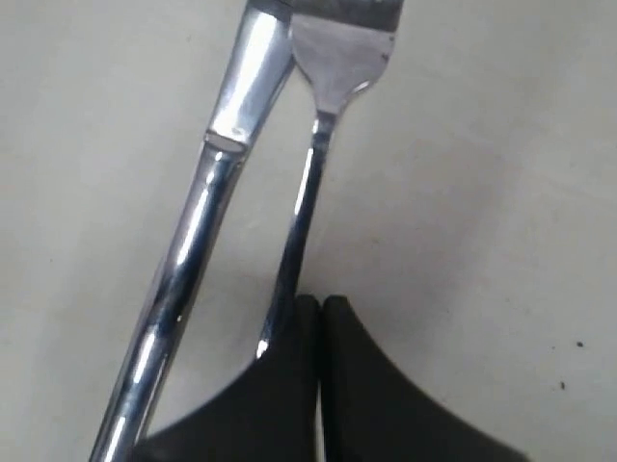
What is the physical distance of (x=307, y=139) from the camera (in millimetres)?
121

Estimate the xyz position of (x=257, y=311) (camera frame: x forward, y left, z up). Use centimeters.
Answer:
(12.6, 1.3, -2.7)

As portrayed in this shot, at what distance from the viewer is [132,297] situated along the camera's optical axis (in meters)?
0.126

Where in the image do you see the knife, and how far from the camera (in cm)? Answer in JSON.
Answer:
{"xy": [184, 261], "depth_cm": 12.4}

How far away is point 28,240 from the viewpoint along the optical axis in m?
0.124

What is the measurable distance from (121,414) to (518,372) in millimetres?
106

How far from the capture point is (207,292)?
0.413ft

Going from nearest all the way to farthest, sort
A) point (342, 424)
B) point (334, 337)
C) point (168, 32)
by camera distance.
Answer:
point (342, 424), point (334, 337), point (168, 32)

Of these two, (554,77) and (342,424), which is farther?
(554,77)

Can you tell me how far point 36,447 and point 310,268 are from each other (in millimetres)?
91

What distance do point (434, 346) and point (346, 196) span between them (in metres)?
0.046

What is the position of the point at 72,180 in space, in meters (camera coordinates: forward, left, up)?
(0.122, 0.060, 0.008)

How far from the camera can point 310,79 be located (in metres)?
0.119

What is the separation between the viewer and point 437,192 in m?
0.122

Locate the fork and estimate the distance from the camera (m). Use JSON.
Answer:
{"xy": [307, 192], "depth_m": 0.122}

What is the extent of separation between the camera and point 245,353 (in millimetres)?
128

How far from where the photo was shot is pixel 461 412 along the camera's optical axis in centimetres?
12.8

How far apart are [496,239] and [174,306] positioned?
0.085 m

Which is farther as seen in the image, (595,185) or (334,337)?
(595,185)
